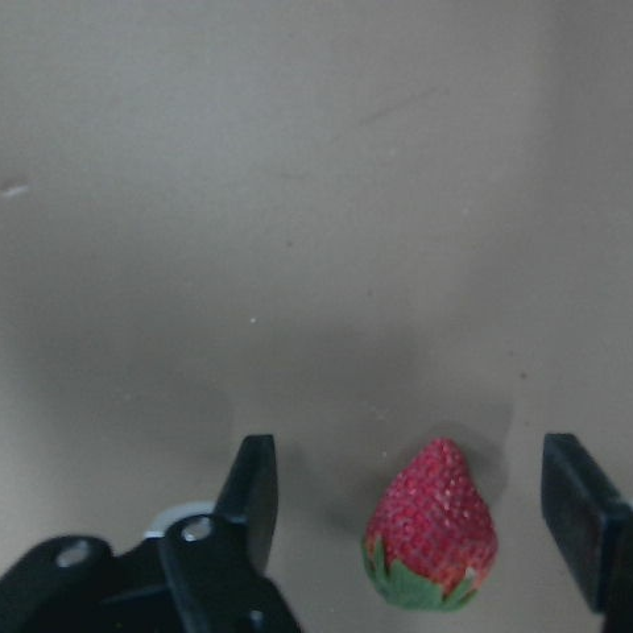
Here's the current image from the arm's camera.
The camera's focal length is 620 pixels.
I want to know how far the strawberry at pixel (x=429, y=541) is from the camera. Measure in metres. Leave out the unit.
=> 0.138
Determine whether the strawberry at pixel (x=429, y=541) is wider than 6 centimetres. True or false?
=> False
